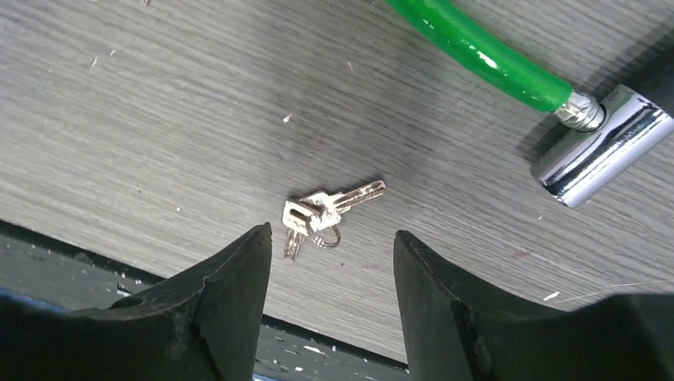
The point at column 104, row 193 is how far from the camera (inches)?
7.3
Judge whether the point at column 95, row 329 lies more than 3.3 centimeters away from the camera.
yes
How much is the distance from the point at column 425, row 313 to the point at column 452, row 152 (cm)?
7.5
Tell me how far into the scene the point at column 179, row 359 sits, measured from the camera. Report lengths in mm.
65
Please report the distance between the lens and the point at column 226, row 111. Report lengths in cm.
15.1
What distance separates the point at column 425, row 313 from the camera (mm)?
95
